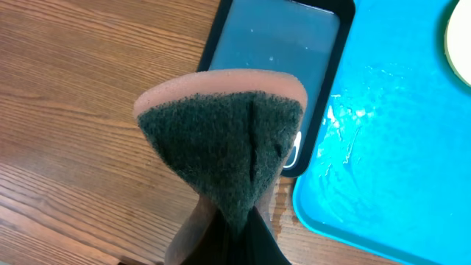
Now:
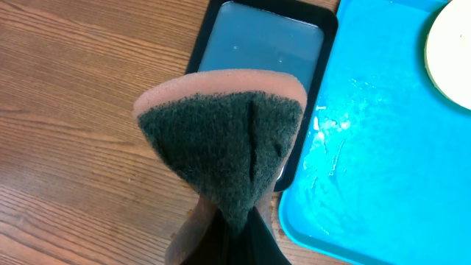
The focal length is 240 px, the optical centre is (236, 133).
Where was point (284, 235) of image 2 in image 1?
[298, 221]
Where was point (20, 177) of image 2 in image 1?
[40, 161]
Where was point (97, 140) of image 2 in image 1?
[114, 126]
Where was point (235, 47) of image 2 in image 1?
[249, 36]
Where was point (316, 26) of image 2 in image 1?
[332, 13]
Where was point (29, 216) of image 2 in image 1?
[49, 199]
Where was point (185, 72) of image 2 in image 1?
[199, 60]
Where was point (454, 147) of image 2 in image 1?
out of view
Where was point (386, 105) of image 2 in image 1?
[403, 93]
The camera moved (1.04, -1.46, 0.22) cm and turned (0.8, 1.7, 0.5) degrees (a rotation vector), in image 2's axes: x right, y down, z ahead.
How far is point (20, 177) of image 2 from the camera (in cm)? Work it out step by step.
In image 1: (40, 161)
Lens distortion: small
Without the rotation = (40, 161) rotated by (-0.8, -1.7, -0.5) degrees = (28, 167)
Shift in y = 167 - 177 = -10 px
Pixels from centre = 167 - 133 = 34 px
Depth = (focal length × move down - pixels from centre × move ahead) / shift = (240 × (-1.46) - 34 × 0.22) / (-10) = (-350.4 - 7.48) / (-10) = -357.88 / (-10) = 35.8 cm
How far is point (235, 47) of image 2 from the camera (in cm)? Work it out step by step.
In image 1: (249, 36)
Lens distortion: small
Without the rotation = (249, 36) rotated by (-0.8, -1.7, -0.5) degrees = (241, 40)
Shift in y = 40 - 47 = -7 px, too small to triangulate
Estimated depth ≈ 37.0 cm
